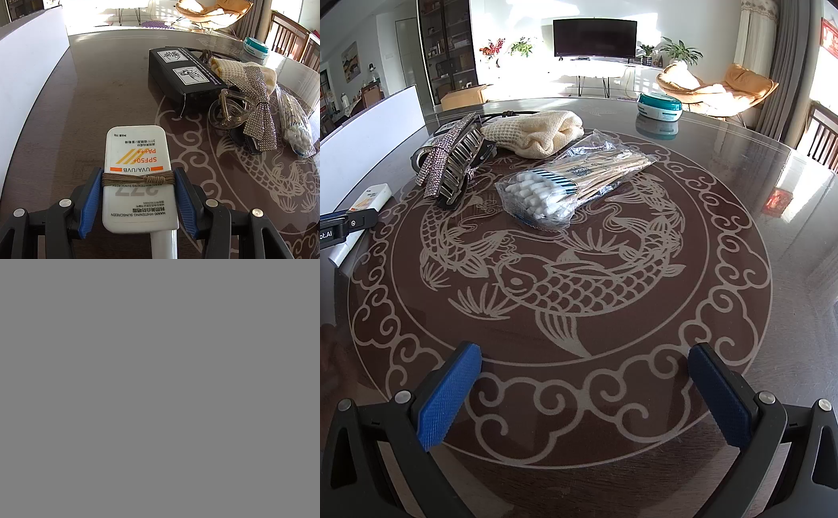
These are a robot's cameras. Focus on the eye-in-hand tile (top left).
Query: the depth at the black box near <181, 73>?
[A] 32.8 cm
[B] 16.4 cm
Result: B
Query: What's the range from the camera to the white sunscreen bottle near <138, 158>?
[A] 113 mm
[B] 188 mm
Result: A
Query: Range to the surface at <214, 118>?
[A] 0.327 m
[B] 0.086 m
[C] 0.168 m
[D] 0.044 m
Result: C
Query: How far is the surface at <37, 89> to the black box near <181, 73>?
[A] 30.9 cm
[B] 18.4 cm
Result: B
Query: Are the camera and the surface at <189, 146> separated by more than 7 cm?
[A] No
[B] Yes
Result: B
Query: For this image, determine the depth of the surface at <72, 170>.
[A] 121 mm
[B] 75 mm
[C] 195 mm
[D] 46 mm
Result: A
